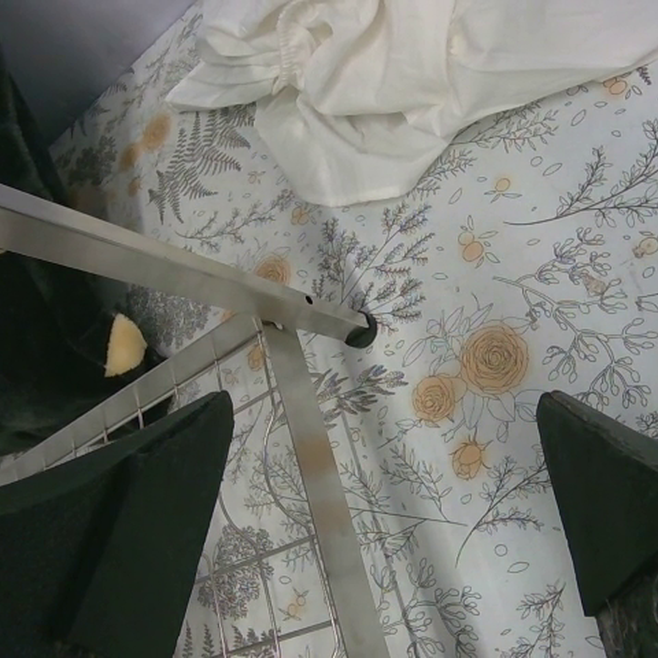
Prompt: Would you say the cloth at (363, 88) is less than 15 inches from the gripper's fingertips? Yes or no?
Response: yes

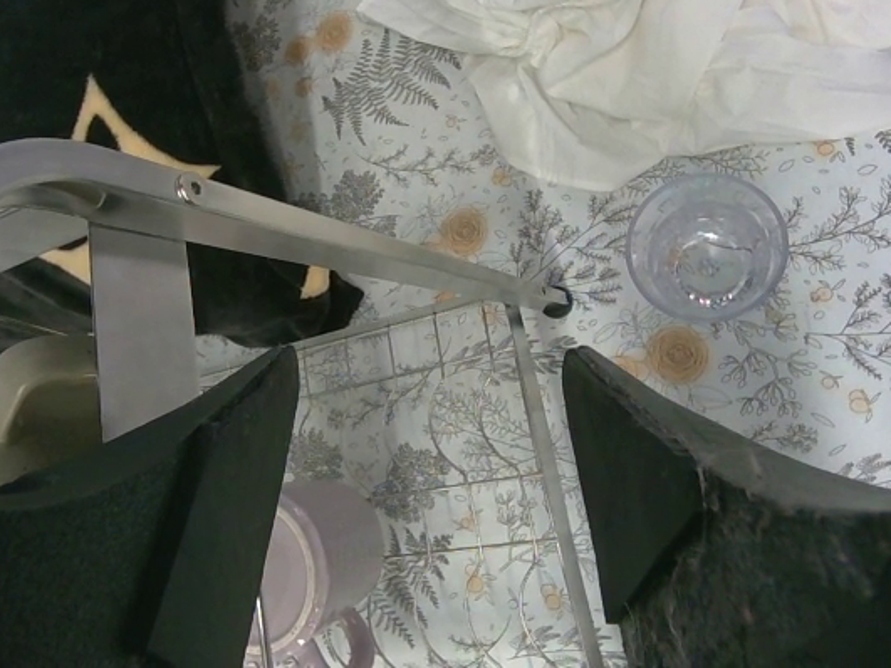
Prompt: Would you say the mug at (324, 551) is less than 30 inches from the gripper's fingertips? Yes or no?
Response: yes

